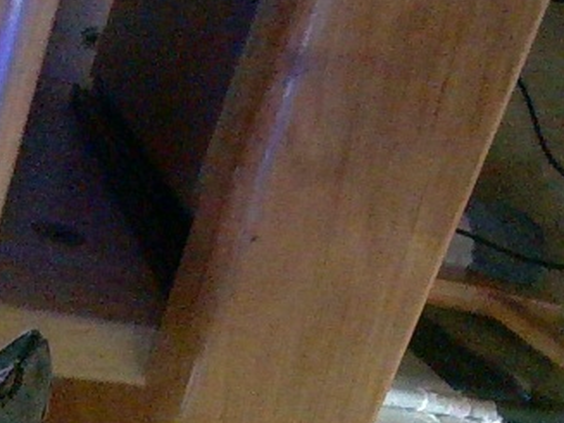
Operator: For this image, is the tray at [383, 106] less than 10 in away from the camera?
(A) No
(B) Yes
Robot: (B) Yes
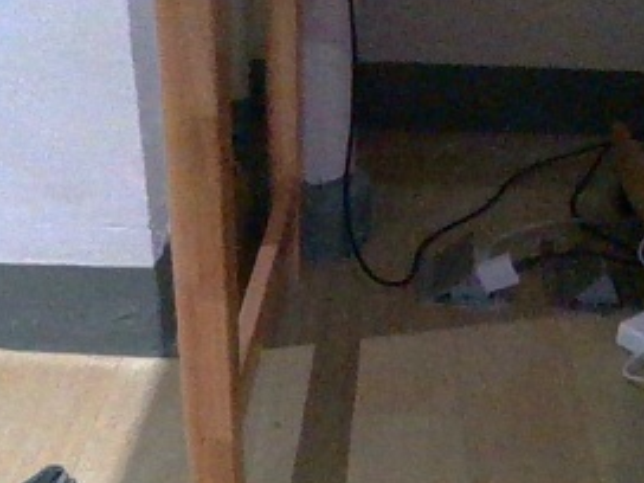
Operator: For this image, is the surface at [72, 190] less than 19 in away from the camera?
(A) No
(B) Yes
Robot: (A) No
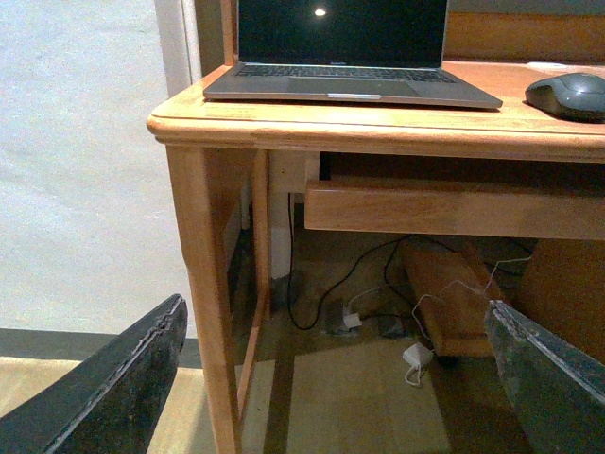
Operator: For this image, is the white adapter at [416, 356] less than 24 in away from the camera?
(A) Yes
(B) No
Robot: (B) No
